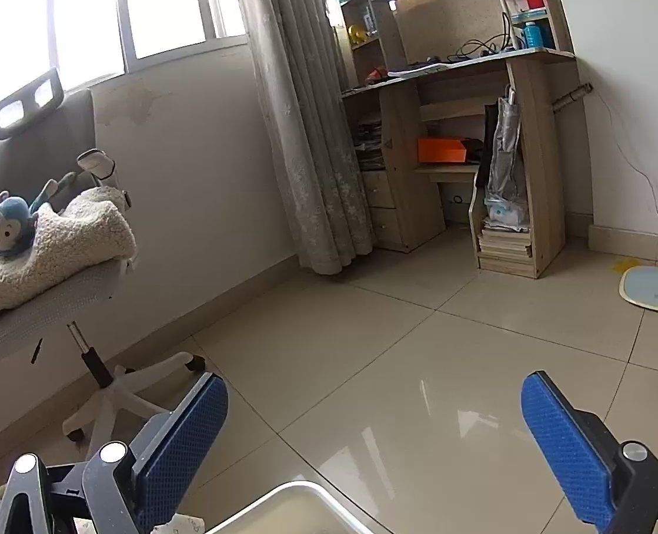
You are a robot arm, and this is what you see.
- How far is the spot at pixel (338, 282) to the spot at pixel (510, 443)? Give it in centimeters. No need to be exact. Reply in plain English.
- A string stretched from the spot at pixel (338, 282) to the spot at pixel (510, 443) would measure 96 centimeters.
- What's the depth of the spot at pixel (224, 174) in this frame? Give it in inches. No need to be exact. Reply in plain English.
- The spot at pixel (224, 174) appears at a camera distance of 55 inches.
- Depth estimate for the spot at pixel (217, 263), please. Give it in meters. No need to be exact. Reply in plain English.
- The spot at pixel (217, 263) appears at a camera distance of 1.45 meters.
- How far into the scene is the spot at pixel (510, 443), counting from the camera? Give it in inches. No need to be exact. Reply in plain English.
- Measured from the camera, the spot at pixel (510, 443) is 22 inches away.
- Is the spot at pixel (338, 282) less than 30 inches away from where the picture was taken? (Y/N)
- N
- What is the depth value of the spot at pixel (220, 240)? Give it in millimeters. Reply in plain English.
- Measured from the camera, the spot at pixel (220, 240) is 1445 millimeters away.
